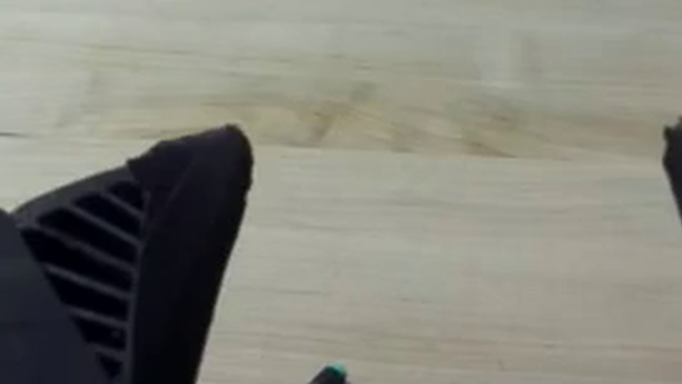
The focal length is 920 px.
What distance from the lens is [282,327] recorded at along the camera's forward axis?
1.138ft

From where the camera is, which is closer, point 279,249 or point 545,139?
point 279,249

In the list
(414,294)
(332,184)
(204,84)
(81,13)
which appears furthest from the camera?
(81,13)

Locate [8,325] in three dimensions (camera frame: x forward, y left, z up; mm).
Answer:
(130, 43, -17)

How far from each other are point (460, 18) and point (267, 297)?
0.188 meters

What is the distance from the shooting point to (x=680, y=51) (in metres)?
0.431

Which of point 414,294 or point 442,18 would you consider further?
point 442,18

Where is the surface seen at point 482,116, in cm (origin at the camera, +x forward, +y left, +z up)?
(41.3, -6.5, 3.4)

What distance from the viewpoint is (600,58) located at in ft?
1.423

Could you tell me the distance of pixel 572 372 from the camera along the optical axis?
321 millimetres

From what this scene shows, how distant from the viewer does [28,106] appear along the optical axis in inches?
17.53

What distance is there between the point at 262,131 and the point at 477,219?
109 millimetres

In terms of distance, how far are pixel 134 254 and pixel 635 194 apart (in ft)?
0.880

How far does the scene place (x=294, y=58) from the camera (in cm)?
45.4

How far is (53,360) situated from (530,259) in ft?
0.838

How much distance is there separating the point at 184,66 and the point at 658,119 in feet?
0.746

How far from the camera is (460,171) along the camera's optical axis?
391 millimetres

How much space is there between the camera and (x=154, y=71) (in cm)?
45.5

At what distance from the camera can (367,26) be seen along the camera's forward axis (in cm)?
46.7

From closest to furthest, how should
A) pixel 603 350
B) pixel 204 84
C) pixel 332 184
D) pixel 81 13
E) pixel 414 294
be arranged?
pixel 603 350 → pixel 414 294 → pixel 332 184 → pixel 204 84 → pixel 81 13

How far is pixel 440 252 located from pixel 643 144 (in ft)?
0.350

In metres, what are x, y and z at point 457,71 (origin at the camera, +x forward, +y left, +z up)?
(0.435, -0.056, 0.058)

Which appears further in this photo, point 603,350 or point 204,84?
point 204,84
